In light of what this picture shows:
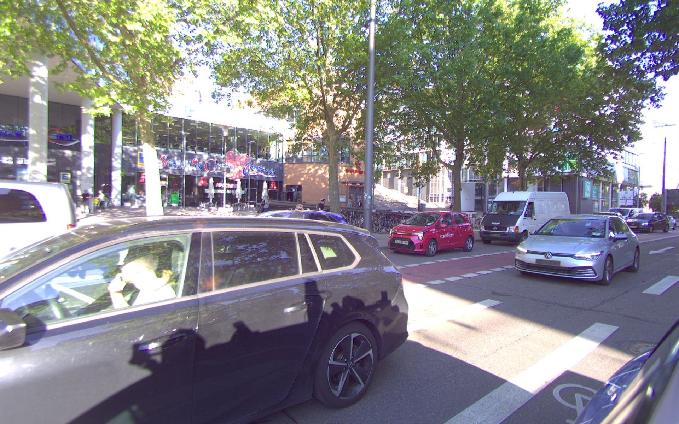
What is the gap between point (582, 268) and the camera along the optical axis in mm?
7098

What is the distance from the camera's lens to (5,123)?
34.0m

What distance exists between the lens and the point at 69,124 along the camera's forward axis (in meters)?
36.9

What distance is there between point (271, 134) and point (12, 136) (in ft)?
76.7

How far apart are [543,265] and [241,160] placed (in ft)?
129

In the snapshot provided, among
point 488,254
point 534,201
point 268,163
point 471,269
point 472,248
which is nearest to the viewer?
point 471,269

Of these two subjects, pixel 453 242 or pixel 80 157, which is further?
pixel 80 157

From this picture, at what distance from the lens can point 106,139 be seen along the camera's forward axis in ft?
113

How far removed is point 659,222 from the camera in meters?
27.9

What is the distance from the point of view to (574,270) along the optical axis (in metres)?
7.23

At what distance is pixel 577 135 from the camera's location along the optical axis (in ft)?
93.7

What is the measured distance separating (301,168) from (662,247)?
3624cm

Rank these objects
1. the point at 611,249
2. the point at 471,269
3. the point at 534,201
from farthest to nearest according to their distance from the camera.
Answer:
the point at 534,201
the point at 471,269
the point at 611,249

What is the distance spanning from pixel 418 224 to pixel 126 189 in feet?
112

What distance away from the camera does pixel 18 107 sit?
34939 millimetres

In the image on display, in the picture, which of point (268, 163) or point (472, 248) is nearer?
point (472, 248)

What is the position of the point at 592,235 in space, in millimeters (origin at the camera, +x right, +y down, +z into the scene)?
(5645, 578, 7699)

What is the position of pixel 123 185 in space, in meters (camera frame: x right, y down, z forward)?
(-21.35, -2.21, 35.46)

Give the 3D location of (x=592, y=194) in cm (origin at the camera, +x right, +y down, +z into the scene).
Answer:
(3965, -198, 5403)

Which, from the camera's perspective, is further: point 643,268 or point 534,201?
point 534,201

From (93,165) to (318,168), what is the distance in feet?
78.2

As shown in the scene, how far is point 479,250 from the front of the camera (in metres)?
13.0

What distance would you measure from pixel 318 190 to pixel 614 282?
38.8m
